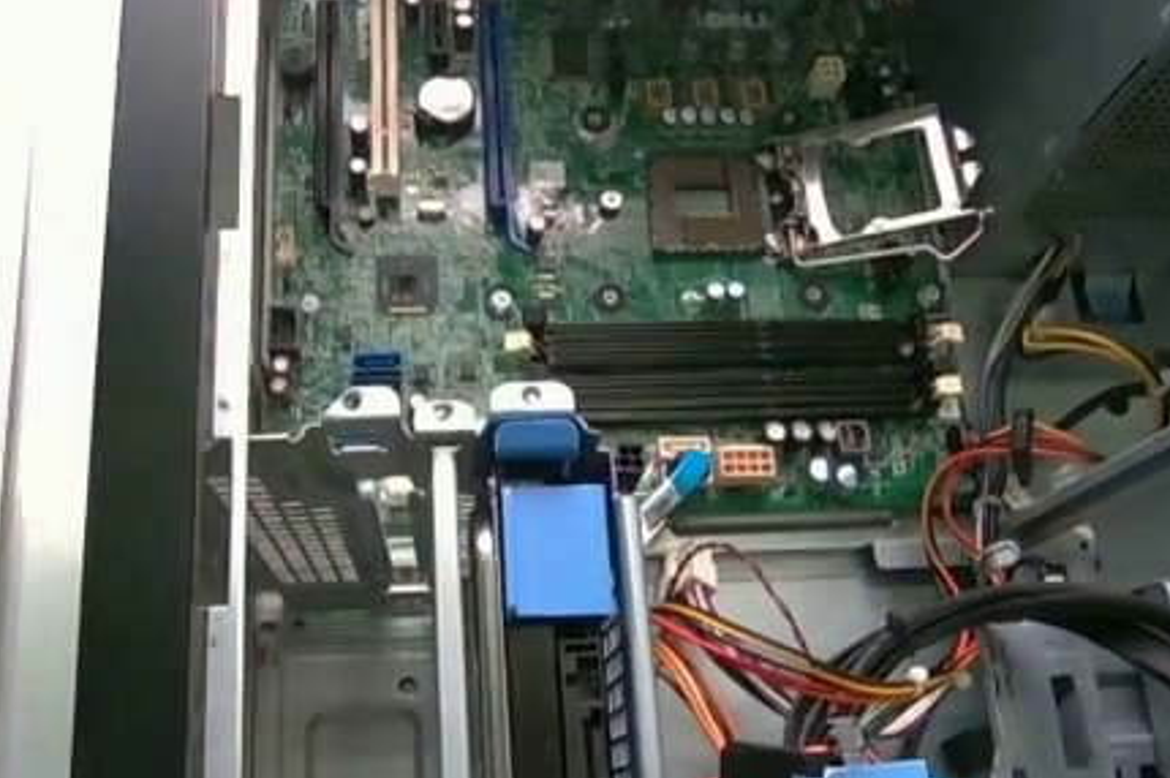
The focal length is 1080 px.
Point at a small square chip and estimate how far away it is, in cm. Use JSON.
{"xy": [409, 284], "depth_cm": 38.1}
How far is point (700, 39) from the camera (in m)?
0.42
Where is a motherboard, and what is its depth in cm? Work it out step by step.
Location: (540, 172)
Edges: (276, 191), (891, 219)
Apparent span = √((891 − 276)² + (219 − 191)²) = 616 px
Physical span ≈ 22.3 cm
Depth = focal length × physical span / apparent span = 1080 × 22.3 / 616 = 39.1 cm
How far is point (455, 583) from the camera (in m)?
0.21
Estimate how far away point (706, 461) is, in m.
0.33
